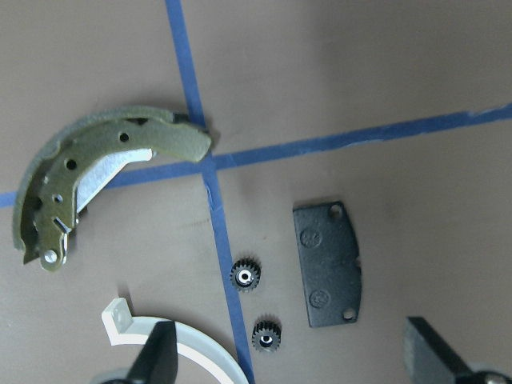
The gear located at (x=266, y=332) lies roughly 4.7 inches from the fingertips.
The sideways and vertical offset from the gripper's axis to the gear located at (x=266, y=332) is 0.3 inches to the left and 2.2 inches down.
